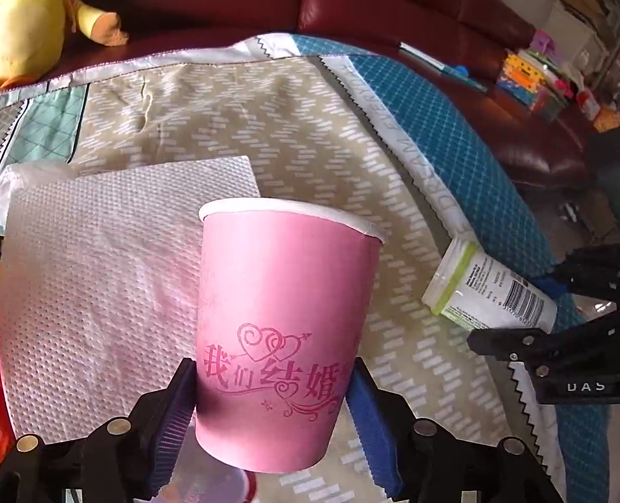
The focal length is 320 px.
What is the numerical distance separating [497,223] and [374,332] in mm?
199

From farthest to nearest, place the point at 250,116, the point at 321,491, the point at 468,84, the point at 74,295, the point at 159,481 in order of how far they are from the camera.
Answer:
the point at 468,84 > the point at 250,116 > the point at 321,491 > the point at 74,295 > the point at 159,481

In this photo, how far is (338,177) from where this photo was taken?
26.6 centimetres

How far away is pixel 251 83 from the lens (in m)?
0.321

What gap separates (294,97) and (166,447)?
33.6cm

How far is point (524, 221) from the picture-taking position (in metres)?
0.312

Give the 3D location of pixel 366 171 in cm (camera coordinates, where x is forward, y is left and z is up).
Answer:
(27.7, -5.1, 7.1)

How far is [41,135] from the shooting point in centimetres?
21.8

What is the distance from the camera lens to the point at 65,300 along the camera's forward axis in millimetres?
106

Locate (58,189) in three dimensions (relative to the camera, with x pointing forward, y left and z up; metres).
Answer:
(0.135, 0.135, 0.039)

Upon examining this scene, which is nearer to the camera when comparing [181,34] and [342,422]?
[342,422]

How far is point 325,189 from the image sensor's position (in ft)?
0.836

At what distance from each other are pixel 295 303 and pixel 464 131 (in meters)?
0.379

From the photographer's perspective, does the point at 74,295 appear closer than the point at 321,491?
Yes

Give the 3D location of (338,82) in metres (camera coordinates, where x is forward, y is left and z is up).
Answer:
(0.356, -0.040, 0.207)

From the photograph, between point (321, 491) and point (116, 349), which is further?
point (321, 491)

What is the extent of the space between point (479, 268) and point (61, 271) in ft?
0.728

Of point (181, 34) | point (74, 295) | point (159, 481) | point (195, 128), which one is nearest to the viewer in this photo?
point (159, 481)

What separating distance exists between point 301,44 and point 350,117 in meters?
0.174

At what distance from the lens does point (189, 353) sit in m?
0.120

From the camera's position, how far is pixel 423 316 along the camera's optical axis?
21.3 centimetres

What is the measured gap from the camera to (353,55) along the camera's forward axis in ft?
1.300

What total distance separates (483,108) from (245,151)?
0.857 metres
